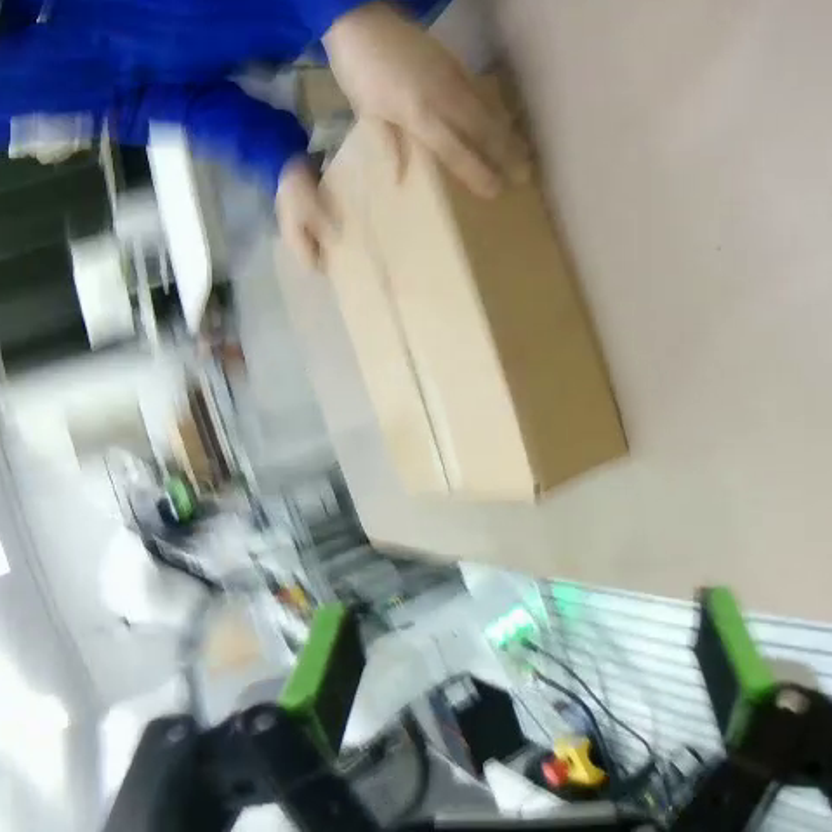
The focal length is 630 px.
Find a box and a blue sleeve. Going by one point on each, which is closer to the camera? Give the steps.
Box: at (454, 283), depth: about 45.4 cm
Blue sleeve: at (233, 127), depth: about 57.1 cm
Comparison: 45.4 < 57.1
Closer: box
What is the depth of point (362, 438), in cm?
98.8
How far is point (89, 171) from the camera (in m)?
4.782
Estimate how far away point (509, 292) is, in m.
0.455
